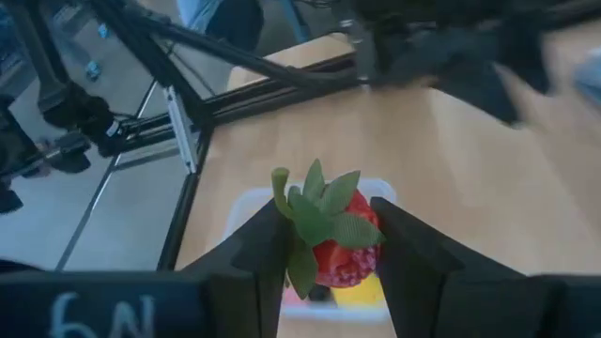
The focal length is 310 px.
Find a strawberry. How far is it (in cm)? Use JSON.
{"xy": [339, 238], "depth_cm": 8.2}
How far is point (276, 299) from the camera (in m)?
0.086
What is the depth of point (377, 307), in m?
0.296
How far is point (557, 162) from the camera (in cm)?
31.3
